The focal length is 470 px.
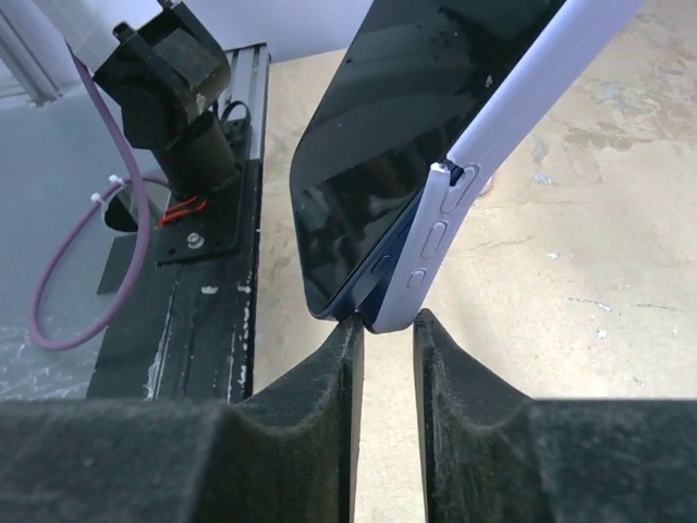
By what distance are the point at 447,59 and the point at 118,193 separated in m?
0.46

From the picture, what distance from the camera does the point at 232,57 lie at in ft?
2.17

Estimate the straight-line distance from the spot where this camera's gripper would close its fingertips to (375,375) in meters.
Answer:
0.17

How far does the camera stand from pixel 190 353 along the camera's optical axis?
34.3 centimetres

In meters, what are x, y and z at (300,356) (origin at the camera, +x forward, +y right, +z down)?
(0.327, -0.032, 0.065)

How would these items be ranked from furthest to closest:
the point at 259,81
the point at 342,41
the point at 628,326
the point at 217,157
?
1. the point at 342,41
2. the point at 259,81
3. the point at 217,157
4. the point at 628,326

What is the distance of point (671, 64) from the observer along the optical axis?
46.1 centimetres

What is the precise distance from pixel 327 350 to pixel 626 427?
0.08 metres

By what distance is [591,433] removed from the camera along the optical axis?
32 millimetres

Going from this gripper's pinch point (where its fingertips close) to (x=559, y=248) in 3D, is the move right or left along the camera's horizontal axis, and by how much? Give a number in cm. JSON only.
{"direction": "right", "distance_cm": 14.4}

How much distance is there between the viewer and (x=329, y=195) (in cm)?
12.8

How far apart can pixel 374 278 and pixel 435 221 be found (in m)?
0.02

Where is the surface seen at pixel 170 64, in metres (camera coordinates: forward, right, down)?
(0.350, -0.125, -0.139)

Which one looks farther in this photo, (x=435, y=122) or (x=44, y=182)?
(x=44, y=182)

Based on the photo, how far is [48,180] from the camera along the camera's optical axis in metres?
0.53

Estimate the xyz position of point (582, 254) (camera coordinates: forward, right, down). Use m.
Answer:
(0.330, 0.171, -0.005)

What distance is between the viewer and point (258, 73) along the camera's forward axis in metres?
0.62

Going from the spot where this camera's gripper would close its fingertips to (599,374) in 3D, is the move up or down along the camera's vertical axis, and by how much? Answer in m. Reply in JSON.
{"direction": "down", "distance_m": 0.050}

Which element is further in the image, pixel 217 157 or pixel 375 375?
pixel 217 157

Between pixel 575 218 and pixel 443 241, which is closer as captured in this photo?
pixel 443 241

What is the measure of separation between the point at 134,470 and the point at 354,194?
0.304ft

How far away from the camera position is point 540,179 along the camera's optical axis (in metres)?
0.39

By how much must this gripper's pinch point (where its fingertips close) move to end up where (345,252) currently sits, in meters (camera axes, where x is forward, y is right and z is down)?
(-0.030, -0.014, -0.020)

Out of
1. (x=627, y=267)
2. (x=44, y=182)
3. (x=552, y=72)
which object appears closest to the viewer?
(x=552, y=72)

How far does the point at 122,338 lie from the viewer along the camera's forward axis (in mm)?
362

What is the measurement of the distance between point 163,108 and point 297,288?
0.16 m

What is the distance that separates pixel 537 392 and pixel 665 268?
0.442 feet
